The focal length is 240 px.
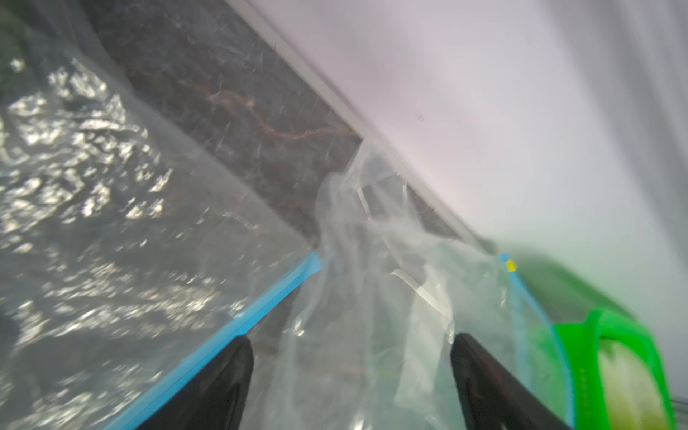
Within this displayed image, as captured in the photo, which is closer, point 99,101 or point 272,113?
point 99,101

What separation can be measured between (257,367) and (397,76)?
0.28 m

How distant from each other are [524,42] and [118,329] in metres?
0.34

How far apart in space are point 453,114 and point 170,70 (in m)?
0.26

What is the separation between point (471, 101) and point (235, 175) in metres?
0.23

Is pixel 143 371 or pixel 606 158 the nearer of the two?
pixel 143 371

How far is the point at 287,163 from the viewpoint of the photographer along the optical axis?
0.22 meters

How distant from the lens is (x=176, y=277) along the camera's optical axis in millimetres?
165

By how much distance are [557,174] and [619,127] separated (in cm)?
6.3

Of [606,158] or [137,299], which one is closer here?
[137,299]

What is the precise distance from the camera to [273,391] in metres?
0.18

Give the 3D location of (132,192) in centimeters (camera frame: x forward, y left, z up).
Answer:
(16.2, 14.4, 1.2)

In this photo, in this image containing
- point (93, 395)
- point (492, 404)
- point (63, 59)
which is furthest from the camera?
point (63, 59)

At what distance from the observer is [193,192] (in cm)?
18.0

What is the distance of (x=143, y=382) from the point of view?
147 millimetres

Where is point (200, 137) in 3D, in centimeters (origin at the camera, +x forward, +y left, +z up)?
(18.9, 11.5, 5.4)

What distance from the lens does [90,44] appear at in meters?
0.17

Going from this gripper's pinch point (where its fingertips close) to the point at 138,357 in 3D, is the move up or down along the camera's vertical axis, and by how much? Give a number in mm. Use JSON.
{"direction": "down", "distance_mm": 33}

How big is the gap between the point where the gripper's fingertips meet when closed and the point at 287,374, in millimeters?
124

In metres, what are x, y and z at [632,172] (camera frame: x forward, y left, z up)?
(0.226, -0.268, 0.035)

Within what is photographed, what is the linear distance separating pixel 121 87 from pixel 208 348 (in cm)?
18.1

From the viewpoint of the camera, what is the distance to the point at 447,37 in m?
0.21

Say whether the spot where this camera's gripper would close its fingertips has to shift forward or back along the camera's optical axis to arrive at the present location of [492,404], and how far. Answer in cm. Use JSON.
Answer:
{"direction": "back", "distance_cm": 2.4}

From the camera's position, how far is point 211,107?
19.8 centimetres

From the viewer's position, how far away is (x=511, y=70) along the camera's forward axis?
0.21 m

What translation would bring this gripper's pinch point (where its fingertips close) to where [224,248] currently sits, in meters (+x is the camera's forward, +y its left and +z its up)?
(0.088, 0.093, 0.024)

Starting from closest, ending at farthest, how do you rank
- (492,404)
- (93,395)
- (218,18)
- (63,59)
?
1. (492,404)
2. (93,395)
3. (63,59)
4. (218,18)
